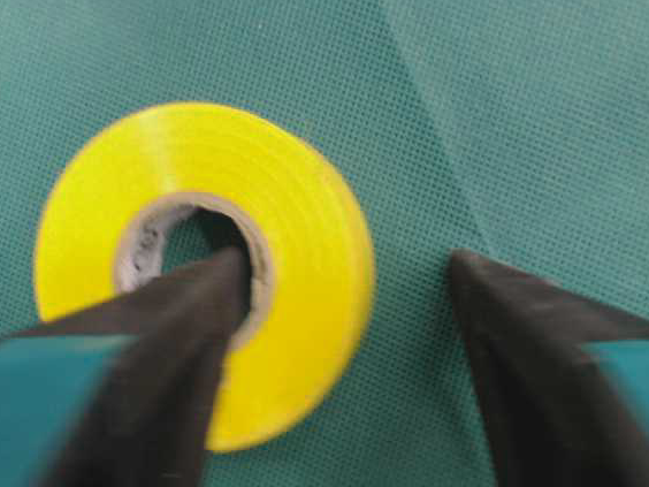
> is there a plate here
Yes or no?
No
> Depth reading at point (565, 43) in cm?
15.7 centimetres
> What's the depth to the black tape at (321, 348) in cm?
Not in view
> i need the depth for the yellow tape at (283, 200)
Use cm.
14.6 centimetres
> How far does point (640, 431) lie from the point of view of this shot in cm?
8.6 centimetres
